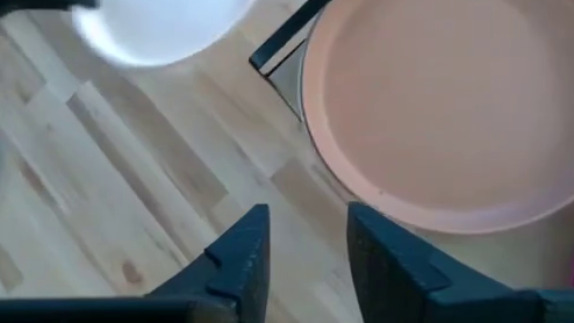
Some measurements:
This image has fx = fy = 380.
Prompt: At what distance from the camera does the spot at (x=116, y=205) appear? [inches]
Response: 17.6 inches.

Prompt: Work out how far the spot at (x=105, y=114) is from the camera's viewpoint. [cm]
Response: 45.7 centimetres.

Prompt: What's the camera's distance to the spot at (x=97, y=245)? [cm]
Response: 44.8 centimetres.

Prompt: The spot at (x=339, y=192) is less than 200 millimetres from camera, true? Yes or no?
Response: No.

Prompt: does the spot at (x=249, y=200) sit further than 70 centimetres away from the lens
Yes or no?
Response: No.

